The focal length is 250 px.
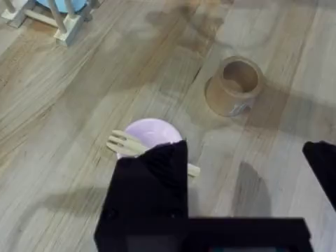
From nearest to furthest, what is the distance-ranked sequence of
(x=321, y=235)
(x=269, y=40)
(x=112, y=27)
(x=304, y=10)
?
(x=321, y=235)
(x=112, y=27)
(x=269, y=40)
(x=304, y=10)

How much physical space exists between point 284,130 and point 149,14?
0.856ft

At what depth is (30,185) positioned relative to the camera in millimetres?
288

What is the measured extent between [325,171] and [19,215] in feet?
0.944

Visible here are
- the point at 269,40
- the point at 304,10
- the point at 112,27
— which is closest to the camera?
the point at 112,27

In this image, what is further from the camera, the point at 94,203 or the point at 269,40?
the point at 269,40

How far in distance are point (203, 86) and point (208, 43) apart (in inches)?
2.91

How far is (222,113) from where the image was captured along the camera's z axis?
337 mm

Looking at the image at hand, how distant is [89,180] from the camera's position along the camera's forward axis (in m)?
0.296

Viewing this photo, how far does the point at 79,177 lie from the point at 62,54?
16.5 cm

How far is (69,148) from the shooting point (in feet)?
1.004

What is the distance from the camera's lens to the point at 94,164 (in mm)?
303

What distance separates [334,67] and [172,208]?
0.397 m

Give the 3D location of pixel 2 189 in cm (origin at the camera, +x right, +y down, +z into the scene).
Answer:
(-17.4, 6.7, 28.4)

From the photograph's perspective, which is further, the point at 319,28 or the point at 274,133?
the point at 319,28

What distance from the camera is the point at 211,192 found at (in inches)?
12.04

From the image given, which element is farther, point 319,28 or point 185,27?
point 319,28

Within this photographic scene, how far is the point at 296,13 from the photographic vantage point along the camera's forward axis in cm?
42.4

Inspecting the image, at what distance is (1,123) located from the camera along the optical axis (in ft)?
1.011

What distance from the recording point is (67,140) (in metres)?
0.309

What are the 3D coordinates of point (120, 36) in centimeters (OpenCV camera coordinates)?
(-6.7, -12.6, 36.7)

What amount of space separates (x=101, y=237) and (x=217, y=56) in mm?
313

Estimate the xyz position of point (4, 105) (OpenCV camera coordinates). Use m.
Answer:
(-0.191, -0.024, 0.315)
